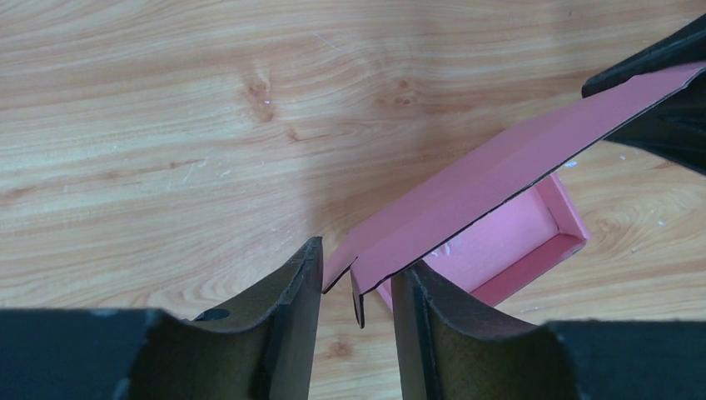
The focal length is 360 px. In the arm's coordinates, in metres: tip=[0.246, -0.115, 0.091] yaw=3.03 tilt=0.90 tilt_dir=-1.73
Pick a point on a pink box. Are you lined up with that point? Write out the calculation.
Pink box: at (530, 233)
Where the gripper would land if lowered straight down: (356, 245)
Error right in the picture ≈ 0.122 m
Error up in the picture ≈ -0.001 m
Picture right, in the arm's axes = (cos(yaw), sin(yaw)) = (cos(3.03), sin(3.03)) = (-0.994, 0.111)
Picture up, in the arm's axes = (-sin(yaw), cos(yaw)) = (-0.111, -0.994)
Move = error right × picture right + error up × picture up = 0.122 × (-0.994, 0.111) + (-0.001) × (-0.111, -0.994) = (-0.121, 0.015) m
Goal = tip + move = (0.246, -0.115) + (-0.121, 0.015) = (0.125, -0.100) m
Length of the move = √((-0.121)² + 0.015²) = 0.122 m
Lined up (within 0.02 m)? 0.122 ≥ 0.02, so no
